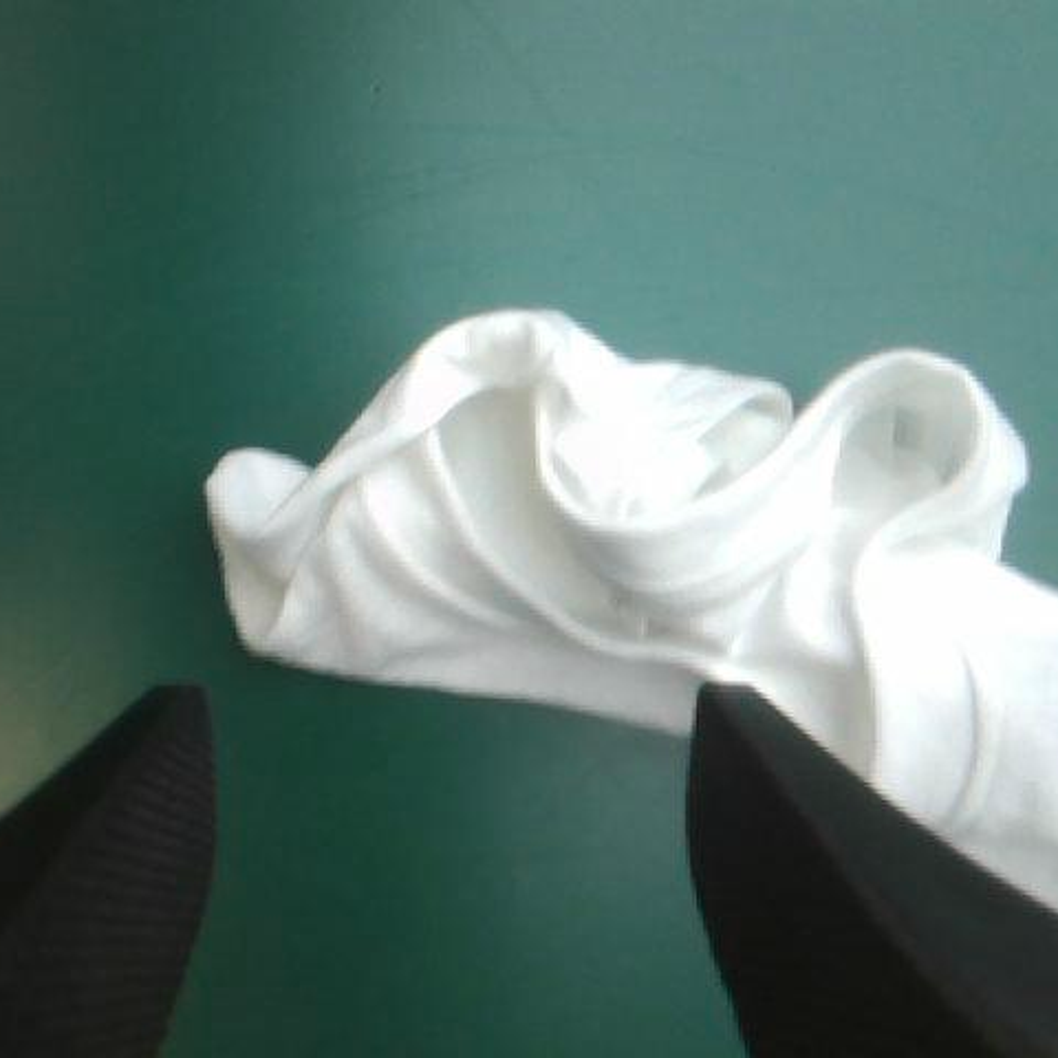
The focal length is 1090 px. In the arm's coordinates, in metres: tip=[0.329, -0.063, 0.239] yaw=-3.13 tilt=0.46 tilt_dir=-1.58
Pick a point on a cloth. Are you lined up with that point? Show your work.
Cloth: pixel (549, 519)
Where the gripper would land: (451, 658)
Error right in the picture ~ 0.024 m
Error up in the picture ~ 0.034 m
Picture right, in the arm's axes = (cos(yaw), sin(yaw)) = (cos(-3.13), sin(-3.13)) = (-1.000, -0.012)
Picture up, in the arm's axes = (-sin(yaw), cos(yaw)) = (0.012, -1.000)
Move = error right * picture right + error up * picture up = 0.024 * (-1.000, -0.012) + 0.034 * (0.012, -1.000) = (-0.024, -0.034) m
Target = tip + move = (0.329, -0.063) + (-0.024, -0.034) = (0.305, -0.097) m
Length of the move = sqrt((-0.024)**2 + (-0.034)**2) = 0.042 m
Lined up (within 0.02 m)? 0.042 >= 0.02, so no
